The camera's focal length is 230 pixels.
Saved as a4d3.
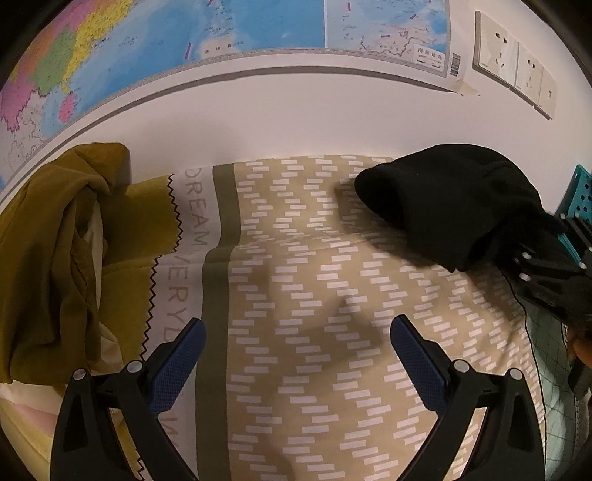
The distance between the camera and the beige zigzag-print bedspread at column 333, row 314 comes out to 15.5 centimetres.
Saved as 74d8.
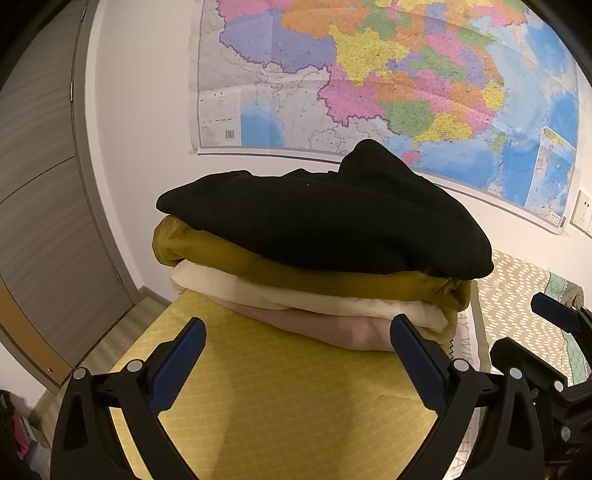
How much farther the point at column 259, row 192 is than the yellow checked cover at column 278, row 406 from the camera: 6.4 centimetres.
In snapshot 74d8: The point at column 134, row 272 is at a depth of 114.9 centimetres.
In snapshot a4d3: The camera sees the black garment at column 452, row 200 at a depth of 14.9 centimetres.
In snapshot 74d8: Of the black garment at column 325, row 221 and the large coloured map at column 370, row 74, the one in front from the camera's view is the black garment.
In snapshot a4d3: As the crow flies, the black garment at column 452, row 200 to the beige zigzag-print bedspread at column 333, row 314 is 13.1 centimetres.
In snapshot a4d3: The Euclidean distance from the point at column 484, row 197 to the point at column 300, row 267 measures 17.9 centimetres.
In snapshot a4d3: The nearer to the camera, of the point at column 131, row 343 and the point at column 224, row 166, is the point at column 131, row 343.
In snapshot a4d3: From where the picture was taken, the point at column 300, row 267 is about 17.4 centimetres away.
